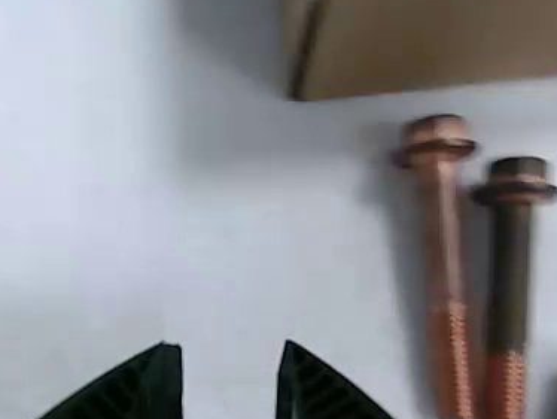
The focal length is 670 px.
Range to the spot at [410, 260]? 18.0 cm.
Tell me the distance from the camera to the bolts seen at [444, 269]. 17.0 cm.
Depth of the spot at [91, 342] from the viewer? 16.8 cm.
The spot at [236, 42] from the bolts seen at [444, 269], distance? 8.5 cm.
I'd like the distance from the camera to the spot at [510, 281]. 17.0 cm.
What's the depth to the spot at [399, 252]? 18.0 cm.
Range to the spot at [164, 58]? 19.2 cm.
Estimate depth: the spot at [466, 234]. 18.1 cm.
